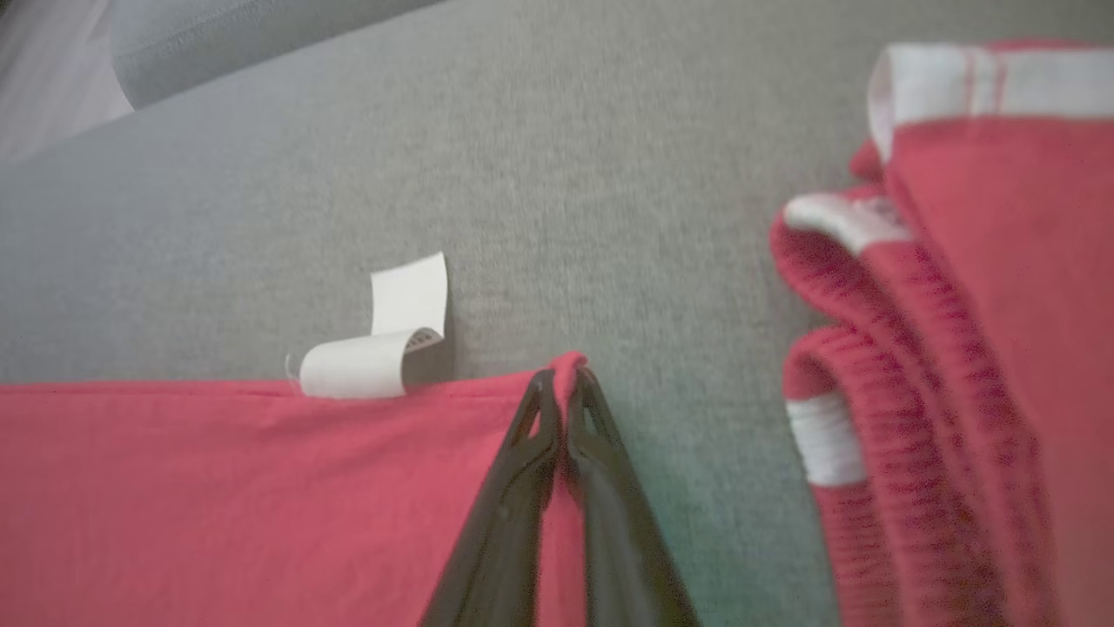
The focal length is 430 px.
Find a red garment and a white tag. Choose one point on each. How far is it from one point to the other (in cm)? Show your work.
Red garment: pixel (230, 503), depth ≈ 11.9 cm
White tag: pixel (350, 367), depth ≈ 11.2 cm
Offset in the image plane ≈ 5.5 cm
Depth offset = 11.9 - 11.2 = 0.7 cm
Total distance = sqrt(offset in the image plane^2 + depth offset^2) = sqrt(5.5^2 + 0.7^2) = 5.5 cm
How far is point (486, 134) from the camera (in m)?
0.151
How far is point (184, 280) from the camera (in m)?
0.161
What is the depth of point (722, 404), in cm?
10.3
